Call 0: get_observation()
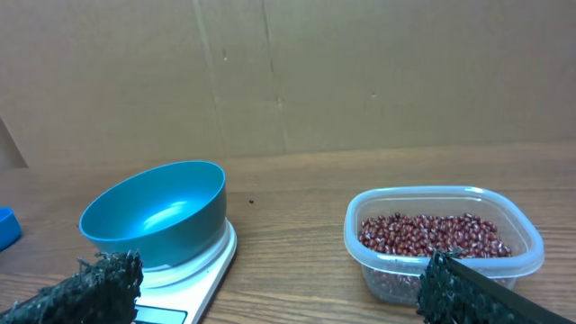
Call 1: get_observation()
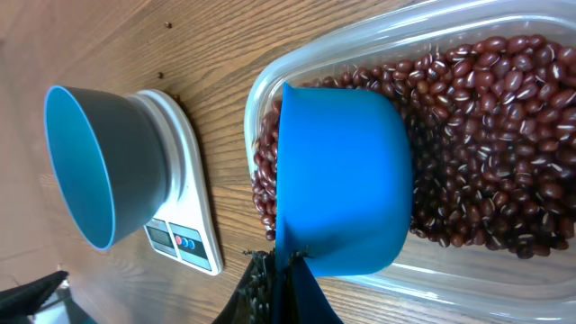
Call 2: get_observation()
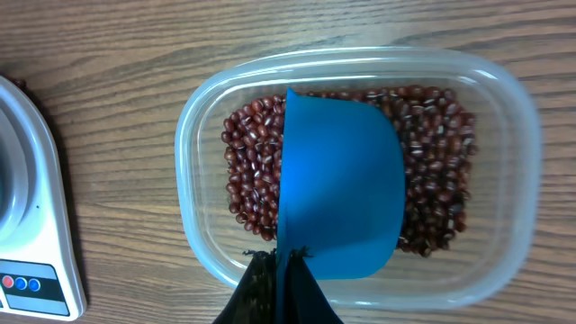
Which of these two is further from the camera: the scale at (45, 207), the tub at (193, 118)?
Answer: The scale is further away.
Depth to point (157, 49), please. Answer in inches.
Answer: That's 8.3 in.
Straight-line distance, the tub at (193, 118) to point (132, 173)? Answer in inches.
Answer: roughly 5.0 in
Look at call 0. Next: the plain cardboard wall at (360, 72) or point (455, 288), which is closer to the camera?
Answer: Point (455, 288) is closer to the camera.
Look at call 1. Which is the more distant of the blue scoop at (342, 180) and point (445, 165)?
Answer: Point (445, 165).
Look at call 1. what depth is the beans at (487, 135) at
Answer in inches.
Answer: It's 4.8 in away.
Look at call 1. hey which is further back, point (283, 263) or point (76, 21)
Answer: My answer is point (76, 21).
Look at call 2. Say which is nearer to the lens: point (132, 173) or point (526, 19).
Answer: Looks like point (526, 19).
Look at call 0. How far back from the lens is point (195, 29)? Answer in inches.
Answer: Roughly 23.0 in.
